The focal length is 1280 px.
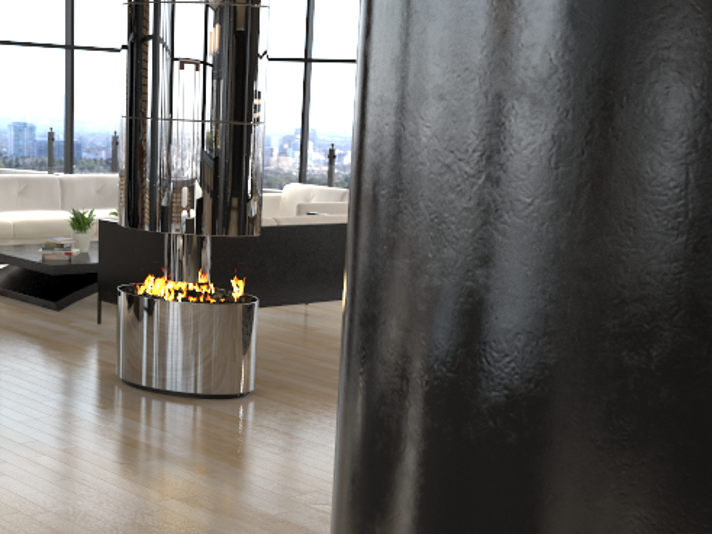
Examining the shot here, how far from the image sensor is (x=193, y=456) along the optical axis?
5.78 metres

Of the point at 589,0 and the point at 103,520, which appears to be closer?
the point at 589,0

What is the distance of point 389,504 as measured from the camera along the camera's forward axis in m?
2.00

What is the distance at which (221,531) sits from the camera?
4764 mm

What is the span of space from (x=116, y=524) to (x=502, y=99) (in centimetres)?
335

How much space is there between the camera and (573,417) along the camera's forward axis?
1871 mm

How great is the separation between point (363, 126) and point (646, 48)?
1.47 ft

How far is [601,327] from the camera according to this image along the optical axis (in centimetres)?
185

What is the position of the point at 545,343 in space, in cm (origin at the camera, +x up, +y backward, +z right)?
(-11, -187, 27)

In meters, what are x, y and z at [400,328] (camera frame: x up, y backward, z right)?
(-0.10, -1.97, 0.07)

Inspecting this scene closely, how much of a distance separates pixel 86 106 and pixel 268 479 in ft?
25.5

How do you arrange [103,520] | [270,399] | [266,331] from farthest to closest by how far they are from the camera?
[266,331] > [270,399] > [103,520]

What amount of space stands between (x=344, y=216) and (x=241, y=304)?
2.83 metres

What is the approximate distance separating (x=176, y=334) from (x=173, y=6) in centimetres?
171

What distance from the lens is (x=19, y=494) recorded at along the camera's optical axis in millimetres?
5067

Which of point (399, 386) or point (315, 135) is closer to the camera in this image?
point (399, 386)

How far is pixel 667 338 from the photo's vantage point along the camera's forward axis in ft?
6.06

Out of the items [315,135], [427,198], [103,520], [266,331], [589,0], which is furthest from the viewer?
[315,135]

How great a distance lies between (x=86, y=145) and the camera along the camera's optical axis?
12568mm

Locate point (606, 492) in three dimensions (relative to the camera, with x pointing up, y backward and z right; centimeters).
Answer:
(-33, -188, 37)

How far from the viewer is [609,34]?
1.81m

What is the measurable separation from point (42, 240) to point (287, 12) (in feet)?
12.7

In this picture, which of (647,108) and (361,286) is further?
(361,286)
